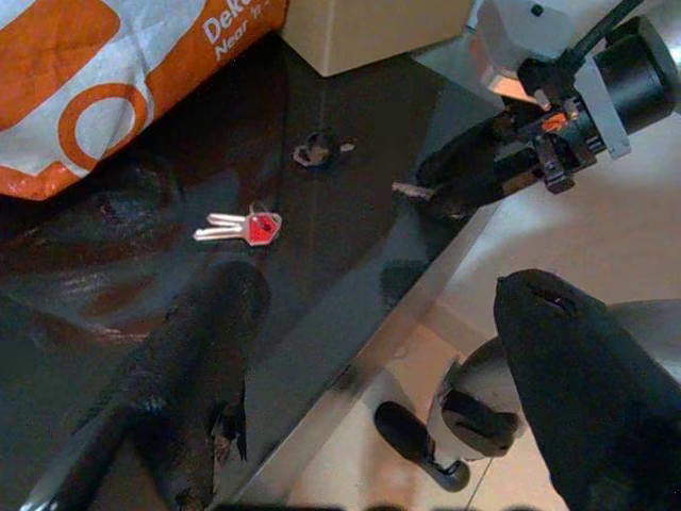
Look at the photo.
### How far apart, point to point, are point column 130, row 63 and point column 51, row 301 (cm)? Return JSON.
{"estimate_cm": 14.8}

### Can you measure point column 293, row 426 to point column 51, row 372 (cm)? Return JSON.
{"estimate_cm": 13.3}

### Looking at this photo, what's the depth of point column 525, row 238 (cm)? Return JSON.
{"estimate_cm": 62.1}

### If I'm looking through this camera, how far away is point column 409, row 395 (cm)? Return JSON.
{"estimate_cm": 80.2}

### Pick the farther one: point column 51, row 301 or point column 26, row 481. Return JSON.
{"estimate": "point column 51, row 301"}

